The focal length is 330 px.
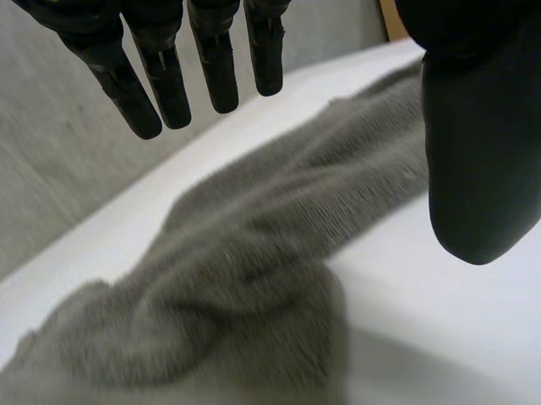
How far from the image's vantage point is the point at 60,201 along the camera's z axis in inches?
23.46

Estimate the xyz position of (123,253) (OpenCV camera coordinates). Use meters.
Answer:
(-0.182, 0.060, 0.407)

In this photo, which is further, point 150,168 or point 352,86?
point 150,168

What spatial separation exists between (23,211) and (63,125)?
0.164m

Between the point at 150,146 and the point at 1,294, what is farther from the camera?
the point at 150,146

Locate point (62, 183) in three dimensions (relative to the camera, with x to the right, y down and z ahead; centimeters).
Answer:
(-37.8, -4.0, 59.5)

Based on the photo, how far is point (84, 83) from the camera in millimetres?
600

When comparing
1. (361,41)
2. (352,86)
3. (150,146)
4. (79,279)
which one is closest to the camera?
(79,279)

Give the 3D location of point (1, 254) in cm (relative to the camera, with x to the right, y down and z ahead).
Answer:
(-44.8, 8.2, 54.6)

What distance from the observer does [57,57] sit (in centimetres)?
56.9

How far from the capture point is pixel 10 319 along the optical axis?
0.394 metres

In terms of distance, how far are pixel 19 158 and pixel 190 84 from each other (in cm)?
36.3

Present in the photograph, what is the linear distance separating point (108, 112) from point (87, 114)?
0.125 feet

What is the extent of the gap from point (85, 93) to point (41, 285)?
14.07 inches

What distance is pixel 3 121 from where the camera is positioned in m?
0.531

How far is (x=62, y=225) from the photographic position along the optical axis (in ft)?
1.971

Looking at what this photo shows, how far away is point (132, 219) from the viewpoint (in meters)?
0.487

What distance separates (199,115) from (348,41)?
0.640 m

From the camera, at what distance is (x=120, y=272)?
37.0cm

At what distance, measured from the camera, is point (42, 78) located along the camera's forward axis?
0.558m

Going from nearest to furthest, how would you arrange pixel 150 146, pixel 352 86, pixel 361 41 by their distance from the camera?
pixel 352 86
pixel 150 146
pixel 361 41

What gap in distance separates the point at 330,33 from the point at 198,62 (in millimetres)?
509

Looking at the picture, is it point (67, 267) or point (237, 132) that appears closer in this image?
point (67, 267)
